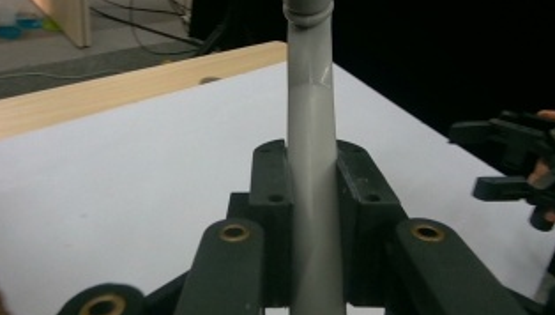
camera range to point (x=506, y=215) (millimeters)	528
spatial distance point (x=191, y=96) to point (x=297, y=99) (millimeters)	464
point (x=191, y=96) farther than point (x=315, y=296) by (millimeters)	470
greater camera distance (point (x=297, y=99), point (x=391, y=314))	point (x=297, y=99)
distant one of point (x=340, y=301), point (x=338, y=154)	point (x=338, y=154)
